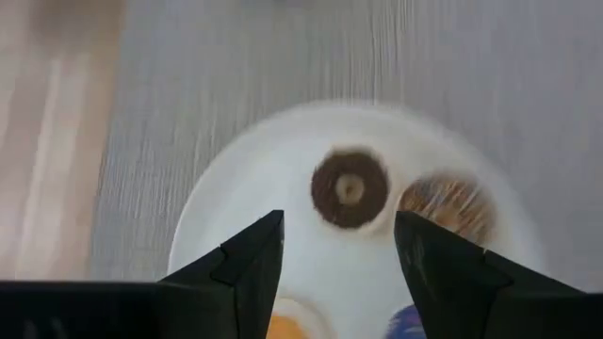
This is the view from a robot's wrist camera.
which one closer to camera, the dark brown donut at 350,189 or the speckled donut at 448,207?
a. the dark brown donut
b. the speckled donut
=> b. the speckled donut
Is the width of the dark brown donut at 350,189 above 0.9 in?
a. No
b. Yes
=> b. Yes
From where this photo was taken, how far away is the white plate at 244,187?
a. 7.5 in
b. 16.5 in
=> a. 7.5 in
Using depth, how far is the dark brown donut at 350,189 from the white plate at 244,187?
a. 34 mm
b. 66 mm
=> b. 66 mm
